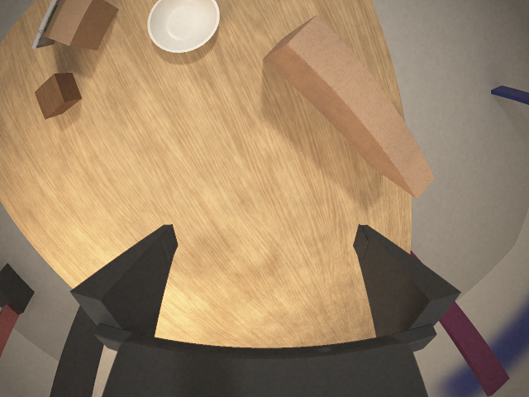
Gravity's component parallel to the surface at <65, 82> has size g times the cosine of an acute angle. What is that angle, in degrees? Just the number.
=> 0
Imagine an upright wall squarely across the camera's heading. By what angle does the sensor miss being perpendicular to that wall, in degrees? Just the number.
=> 30
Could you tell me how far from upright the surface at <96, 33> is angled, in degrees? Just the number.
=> 0
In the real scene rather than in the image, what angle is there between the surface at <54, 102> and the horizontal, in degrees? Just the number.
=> 1
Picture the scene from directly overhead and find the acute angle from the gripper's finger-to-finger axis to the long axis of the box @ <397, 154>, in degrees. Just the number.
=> 41
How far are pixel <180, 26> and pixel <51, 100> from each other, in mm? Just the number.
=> 181
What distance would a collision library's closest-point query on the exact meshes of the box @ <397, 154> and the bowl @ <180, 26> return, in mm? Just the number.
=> 65
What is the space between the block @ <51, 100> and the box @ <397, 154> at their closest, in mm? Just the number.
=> 243
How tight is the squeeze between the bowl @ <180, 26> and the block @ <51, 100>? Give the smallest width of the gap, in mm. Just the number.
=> 124
